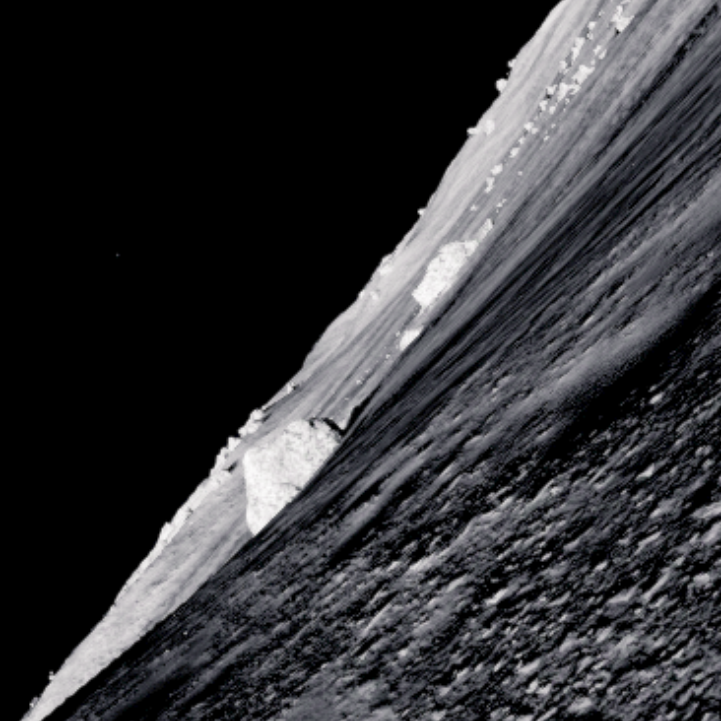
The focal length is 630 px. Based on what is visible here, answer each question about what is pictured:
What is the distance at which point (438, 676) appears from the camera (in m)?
1.95

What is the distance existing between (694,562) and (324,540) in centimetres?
399

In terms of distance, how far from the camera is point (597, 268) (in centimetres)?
531

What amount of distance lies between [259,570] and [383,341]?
65741mm

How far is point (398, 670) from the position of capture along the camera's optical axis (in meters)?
2.19

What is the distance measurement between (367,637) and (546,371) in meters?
2.04

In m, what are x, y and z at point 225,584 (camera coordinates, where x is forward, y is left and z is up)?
(8.16, 1.83, -3.04)

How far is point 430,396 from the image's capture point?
7849 millimetres

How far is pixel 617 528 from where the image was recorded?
6.07ft

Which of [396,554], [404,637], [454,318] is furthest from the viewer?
[454,318]

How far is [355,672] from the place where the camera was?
96.6 inches

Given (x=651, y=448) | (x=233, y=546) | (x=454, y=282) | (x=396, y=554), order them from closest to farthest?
(x=651, y=448)
(x=396, y=554)
(x=454, y=282)
(x=233, y=546)

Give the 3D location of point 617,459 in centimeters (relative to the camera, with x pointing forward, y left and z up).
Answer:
(225, -89, -36)

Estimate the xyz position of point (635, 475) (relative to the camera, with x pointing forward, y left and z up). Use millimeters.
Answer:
(2040, -865, -376)

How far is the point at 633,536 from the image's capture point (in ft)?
5.73

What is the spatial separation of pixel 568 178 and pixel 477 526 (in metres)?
30.0

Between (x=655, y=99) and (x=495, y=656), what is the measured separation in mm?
23776

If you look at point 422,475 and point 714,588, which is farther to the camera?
point 422,475

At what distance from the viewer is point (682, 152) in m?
7.70

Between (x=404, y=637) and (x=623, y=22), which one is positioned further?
(x=623, y=22)

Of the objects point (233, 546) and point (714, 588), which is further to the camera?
point (233, 546)

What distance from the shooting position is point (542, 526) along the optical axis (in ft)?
7.43

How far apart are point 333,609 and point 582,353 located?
2.01 m
